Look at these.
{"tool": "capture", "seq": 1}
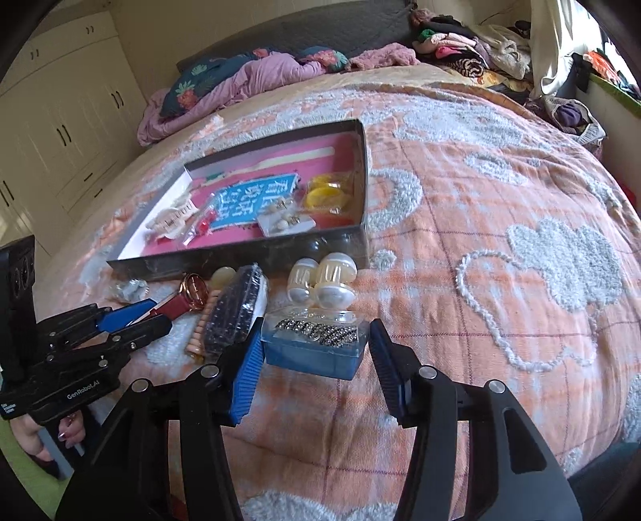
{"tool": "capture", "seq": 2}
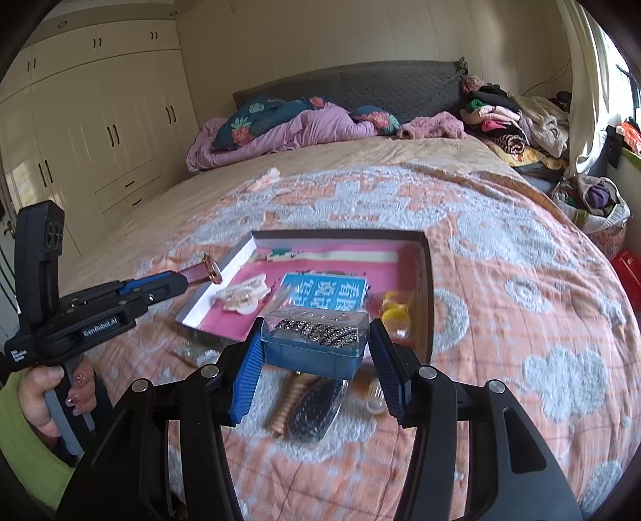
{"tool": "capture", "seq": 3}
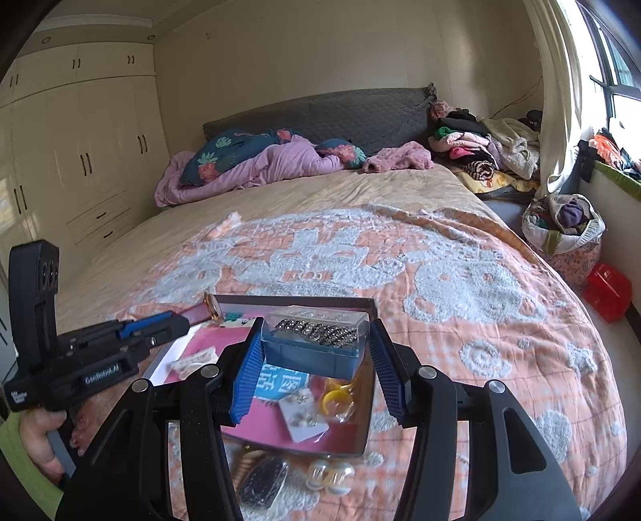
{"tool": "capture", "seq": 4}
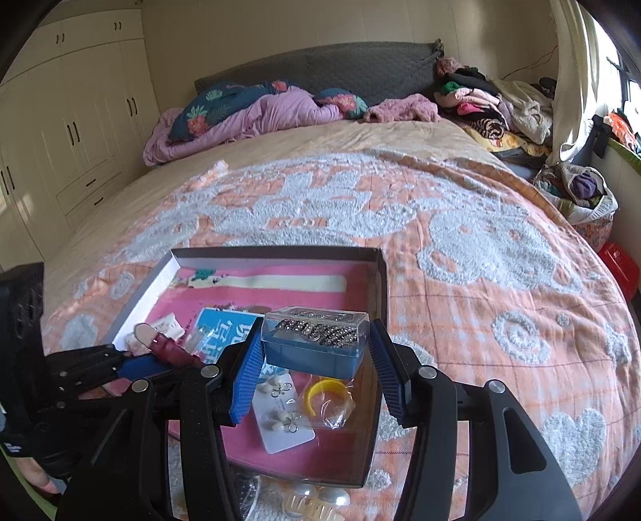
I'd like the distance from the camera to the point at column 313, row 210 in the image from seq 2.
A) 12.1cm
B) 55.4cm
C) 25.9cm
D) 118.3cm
B
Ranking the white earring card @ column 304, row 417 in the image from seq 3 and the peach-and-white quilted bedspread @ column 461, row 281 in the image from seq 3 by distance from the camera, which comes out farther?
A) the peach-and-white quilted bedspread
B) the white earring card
A
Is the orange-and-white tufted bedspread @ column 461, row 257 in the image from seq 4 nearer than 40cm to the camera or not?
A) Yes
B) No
A
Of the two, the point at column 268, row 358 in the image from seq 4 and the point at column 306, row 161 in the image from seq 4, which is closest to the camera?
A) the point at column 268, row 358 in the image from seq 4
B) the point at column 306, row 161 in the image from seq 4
A
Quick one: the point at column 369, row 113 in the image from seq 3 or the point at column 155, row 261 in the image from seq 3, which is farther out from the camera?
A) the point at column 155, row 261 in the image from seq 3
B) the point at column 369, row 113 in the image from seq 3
B
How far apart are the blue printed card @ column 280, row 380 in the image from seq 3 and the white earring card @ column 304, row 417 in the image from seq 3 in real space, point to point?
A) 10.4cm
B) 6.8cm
B
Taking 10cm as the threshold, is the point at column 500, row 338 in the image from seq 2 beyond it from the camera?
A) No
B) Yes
B
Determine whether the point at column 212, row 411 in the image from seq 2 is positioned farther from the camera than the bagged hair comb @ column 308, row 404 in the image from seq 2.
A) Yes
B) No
B
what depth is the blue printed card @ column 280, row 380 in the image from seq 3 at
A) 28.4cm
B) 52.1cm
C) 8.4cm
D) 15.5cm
A
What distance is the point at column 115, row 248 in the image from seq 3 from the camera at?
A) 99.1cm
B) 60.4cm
A
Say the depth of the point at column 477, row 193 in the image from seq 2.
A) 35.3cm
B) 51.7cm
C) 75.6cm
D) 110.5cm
B
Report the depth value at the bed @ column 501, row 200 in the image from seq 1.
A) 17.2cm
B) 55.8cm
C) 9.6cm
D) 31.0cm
A
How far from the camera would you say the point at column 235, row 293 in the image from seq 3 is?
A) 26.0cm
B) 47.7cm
B
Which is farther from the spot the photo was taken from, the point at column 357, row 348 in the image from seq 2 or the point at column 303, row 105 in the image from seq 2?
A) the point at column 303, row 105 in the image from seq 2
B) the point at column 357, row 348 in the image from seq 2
A
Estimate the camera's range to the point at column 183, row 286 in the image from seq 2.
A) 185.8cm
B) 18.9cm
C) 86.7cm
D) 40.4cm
B
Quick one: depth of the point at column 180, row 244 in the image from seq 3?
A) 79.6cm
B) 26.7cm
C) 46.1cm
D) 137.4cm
A
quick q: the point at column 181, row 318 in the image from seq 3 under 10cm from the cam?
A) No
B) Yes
A
